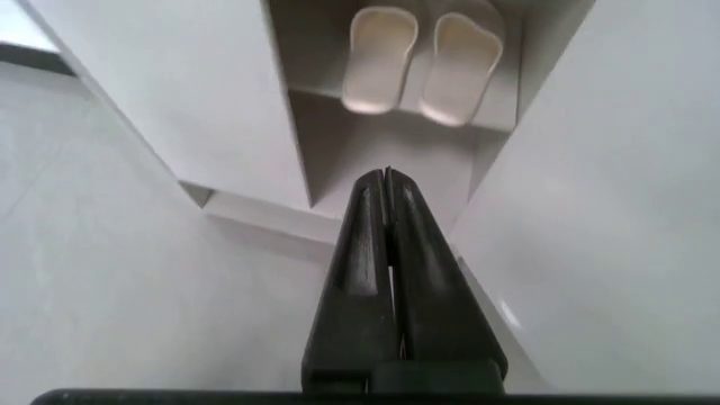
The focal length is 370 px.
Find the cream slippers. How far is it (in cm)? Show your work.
Pixel: (380, 59)
Edges: (349, 56), (408, 64)
Apparent size = sqrt((408 - 349)^2 + (64 - 56)^2) = 60 px
True size ≈ 8.4 cm
Depth = focal length * true size / apparent size = 370 * 8.4 / 60 = 51.8 cm
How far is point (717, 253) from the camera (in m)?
0.276
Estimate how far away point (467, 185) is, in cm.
73.2
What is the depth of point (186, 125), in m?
0.554
